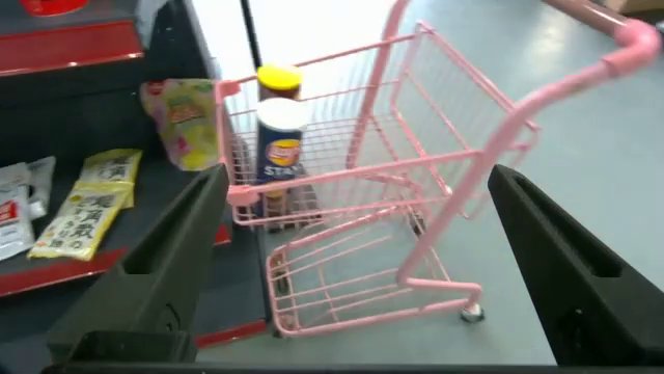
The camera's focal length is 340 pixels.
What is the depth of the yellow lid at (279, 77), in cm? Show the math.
Real size ≈ 6.6 cm
Edge pixels: (257, 77), (301, 77)
Apparent size = 301 - 257 = 44 px
Distance from the camera = focal length × real size / apparent size = 340 × 6.6 / 44 = 51.0 cm
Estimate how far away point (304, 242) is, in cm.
118.3
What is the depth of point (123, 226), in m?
0.709
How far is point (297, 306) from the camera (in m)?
1.048
